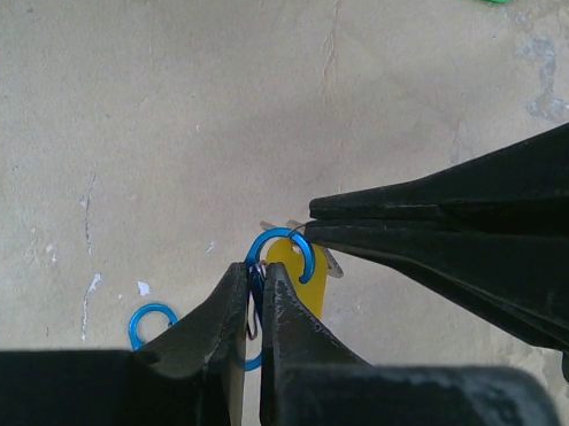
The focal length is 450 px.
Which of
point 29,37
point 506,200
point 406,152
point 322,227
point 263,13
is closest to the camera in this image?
point 506,200

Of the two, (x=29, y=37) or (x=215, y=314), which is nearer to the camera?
(x=215, y=314)

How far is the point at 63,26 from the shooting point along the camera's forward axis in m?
0.201

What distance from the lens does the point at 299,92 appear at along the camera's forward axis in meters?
0.236

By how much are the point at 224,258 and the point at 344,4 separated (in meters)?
0.154

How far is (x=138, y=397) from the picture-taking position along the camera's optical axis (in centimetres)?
3.8

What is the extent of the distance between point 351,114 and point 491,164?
156 millimetres

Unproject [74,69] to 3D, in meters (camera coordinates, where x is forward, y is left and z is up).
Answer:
(0.203, 0.097, 0.066)

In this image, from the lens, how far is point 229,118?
0.737 feet

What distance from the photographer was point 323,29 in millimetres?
240

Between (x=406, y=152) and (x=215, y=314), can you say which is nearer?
(x=215, y=314)

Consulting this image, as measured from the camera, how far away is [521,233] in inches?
3.71

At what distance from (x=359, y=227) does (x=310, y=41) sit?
15.2 centimetres

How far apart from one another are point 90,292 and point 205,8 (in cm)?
14.9

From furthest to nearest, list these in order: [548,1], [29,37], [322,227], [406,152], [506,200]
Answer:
[548,1]
[406,152]
[29,37]
[322,227]
[506,200]

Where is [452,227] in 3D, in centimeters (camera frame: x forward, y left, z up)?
(10.5, -3.9, -0.3)

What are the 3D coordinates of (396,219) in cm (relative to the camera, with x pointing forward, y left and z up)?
(11.5, -2.9, -0.2)

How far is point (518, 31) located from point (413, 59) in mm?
83

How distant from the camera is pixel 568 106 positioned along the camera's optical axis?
0.292 metres

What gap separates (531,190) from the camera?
0.286 ft

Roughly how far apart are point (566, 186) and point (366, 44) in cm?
18.9

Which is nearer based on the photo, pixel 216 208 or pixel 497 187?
pixel 497 187

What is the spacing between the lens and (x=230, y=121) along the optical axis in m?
0.225
